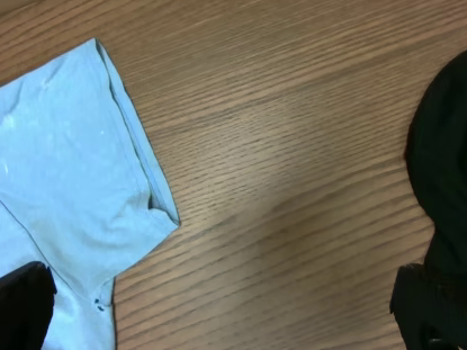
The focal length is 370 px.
end effector lateral offset to the fabric at (29, 184) (inches)	left 7
the fabric at (29, 184) distance along gripper axis (inches)	8
